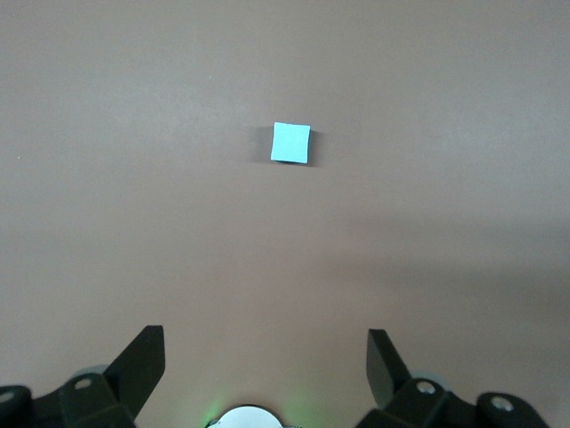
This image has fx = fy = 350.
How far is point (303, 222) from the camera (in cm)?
63.3
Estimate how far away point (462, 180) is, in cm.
61.4
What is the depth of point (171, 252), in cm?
64.7
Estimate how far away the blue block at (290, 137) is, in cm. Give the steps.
True span ≈ 5.9 cm
Edge pixels: (289, 161), (292, 124)
Span in pixels = √((292 − 289)² + (161 − 124)²) = 37 px
Distance from the camera = focal length × true span ÷ span in pixels = 350 × 5.9 ÷ 37 = 55.8 cm
